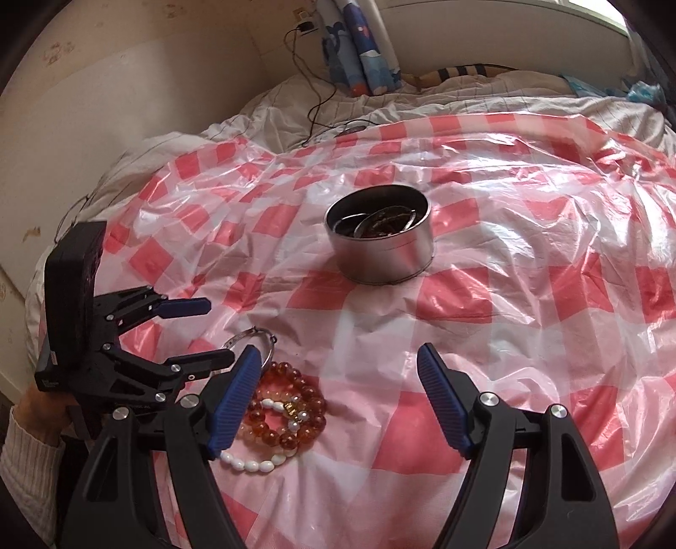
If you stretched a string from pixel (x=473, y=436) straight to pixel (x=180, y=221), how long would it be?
about 438 mm

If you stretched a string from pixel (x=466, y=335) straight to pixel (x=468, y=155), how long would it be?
about 313 mm

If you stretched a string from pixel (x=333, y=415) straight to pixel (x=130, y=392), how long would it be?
about 132 mm

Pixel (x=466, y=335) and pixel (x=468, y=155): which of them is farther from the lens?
pixel (x=468, y=155)

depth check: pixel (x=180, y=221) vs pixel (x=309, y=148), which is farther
pixel (x=309, y=148)

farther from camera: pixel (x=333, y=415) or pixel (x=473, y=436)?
pixel (x=333, y=415)

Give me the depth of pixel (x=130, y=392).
about 110 mm

